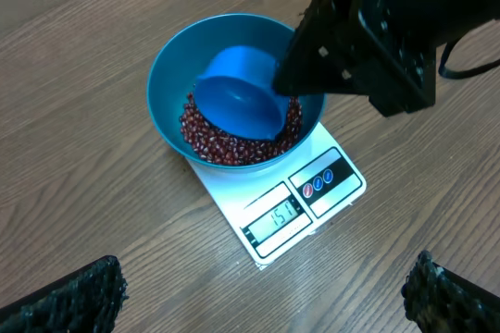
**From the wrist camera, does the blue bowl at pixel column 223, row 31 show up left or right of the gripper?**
Left.

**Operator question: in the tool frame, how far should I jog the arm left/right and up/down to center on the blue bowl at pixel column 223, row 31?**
Left 2.0 in; up 2.4 in.

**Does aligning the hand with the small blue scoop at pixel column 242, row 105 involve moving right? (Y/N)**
N.

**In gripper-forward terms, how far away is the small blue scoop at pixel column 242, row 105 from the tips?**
About 8.1 in.

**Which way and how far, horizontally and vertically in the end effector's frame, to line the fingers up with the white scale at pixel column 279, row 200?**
Right 0.4 in; down 4.1 in.

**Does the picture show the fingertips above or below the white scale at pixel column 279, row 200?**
Below.

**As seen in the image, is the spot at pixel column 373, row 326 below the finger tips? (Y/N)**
Y.

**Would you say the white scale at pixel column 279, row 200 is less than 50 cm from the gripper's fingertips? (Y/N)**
Y.

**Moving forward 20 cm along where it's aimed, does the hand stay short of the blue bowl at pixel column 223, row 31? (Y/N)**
Y.

